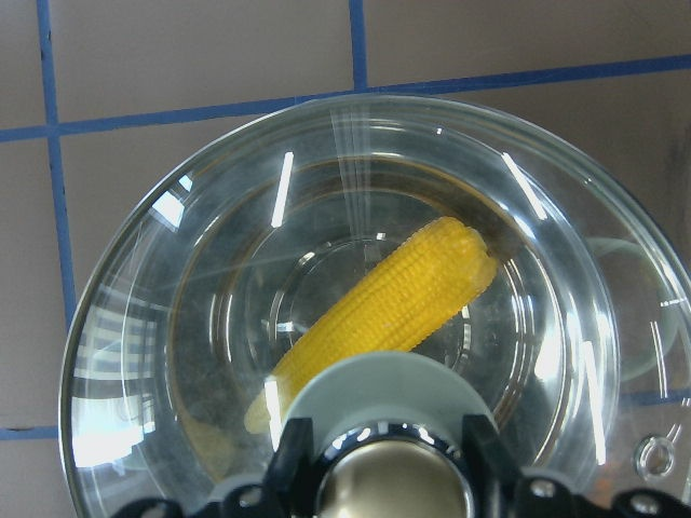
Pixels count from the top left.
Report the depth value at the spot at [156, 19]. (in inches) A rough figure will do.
approximately 15 inches

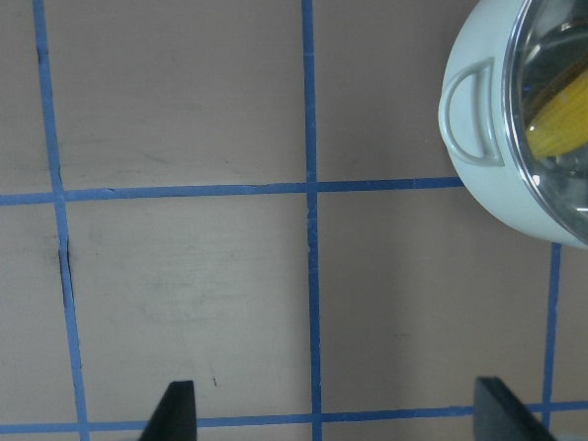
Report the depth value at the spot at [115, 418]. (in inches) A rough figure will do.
approximately 18 inches

